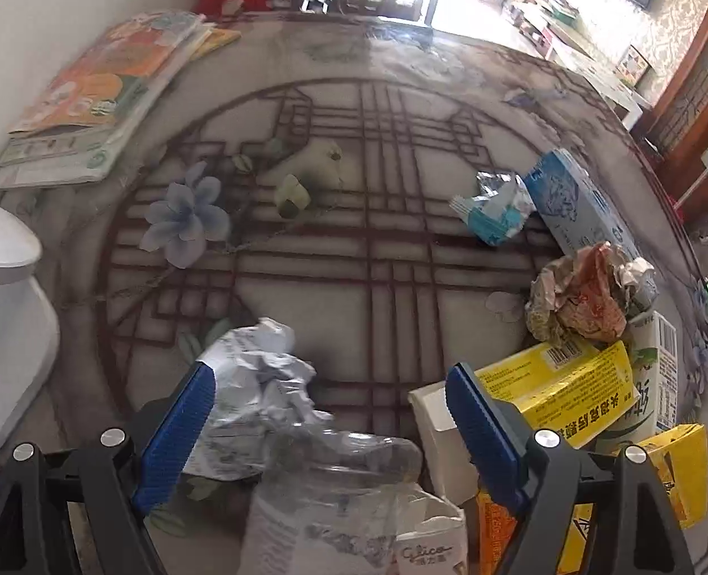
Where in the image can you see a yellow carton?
(557, 389)

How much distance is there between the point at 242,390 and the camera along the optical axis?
12.9cm

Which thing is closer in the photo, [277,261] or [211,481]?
[211,481]

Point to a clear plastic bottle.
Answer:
(331, 507)

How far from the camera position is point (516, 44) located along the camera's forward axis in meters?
2.400

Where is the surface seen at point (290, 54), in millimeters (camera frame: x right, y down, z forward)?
(-72, -282, 347)

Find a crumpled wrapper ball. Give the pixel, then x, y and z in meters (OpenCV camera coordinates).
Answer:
(590, 293), at (0.143, 0.005, 0.174)

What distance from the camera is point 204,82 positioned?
30.6cm

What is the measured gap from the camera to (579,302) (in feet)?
0.592

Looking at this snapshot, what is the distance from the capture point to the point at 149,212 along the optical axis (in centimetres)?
22.2

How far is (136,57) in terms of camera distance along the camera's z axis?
0.891 feet

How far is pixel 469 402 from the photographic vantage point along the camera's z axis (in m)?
0.095

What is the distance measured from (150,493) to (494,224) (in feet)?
0.745

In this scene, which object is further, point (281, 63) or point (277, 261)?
point (281, 63)

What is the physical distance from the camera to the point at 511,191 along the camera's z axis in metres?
0.222

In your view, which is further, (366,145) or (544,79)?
(544,79)

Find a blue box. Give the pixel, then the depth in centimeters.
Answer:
(579, 208), 21.5 centimeters

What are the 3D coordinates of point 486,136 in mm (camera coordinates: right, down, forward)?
(137, -152, 311)

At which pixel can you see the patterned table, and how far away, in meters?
(365, 248), 0.230 meters

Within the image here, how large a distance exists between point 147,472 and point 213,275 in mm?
160

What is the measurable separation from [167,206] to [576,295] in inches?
11.29

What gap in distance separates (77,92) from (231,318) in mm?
321
